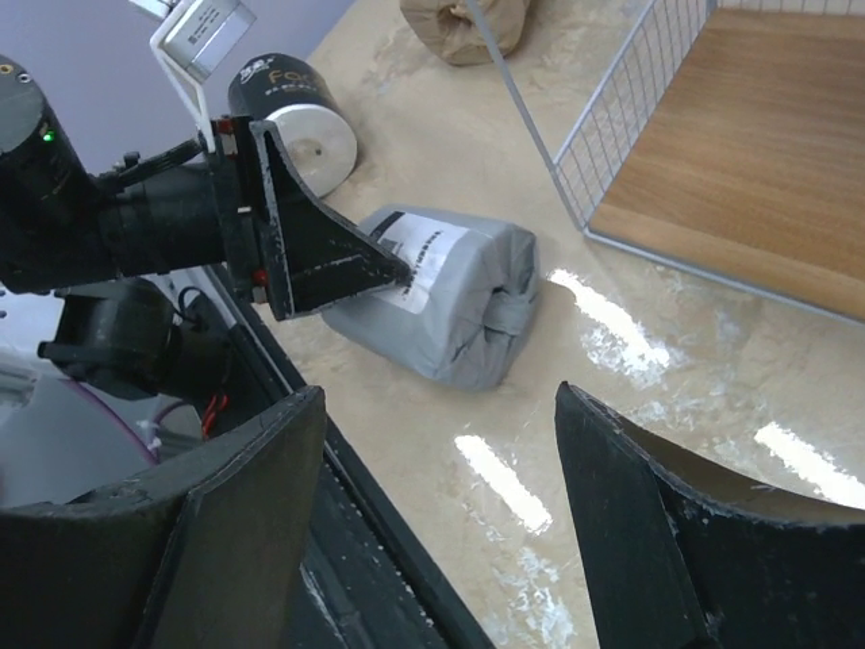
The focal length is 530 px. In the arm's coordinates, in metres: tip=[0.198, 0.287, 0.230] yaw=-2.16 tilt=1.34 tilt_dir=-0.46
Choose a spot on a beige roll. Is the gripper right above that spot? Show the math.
Beige roll: pixel (442, 23)
Going straight down, the gripper lands at: (610, 492)
Error right in the picture ≈ -0.076 m
Error up in the picture ≈ 0.389 m
Picture right, in the arm's axes = (cos(yaw), sin(yaw)) = (cos(-2.16), sin(-2.16)) = (-0.556, -0.831)
Picture up, in the arm's axes = (-sin(yaw), cos(yaw)) = (0.831, -0.556)
Move = error right · picture right + error up · picture up = -0.076 · (-0.556, -0.831) + 0.389 · (0.831, -0.556) = (0.366, -0.153) m
New position = tip + move = (0.198, 0.287) + (0.366, -0.153) = (0.564, 0.134) m
Length of the move = √(0.366² + (-0.153)²) = 0.397 m
Lined up (within 0.02 m)? 0.397 ≥ 0.02, so no
